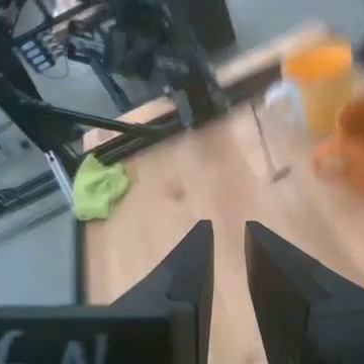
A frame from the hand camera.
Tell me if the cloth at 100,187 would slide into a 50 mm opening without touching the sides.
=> No
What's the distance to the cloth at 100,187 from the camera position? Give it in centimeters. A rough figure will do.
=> 73
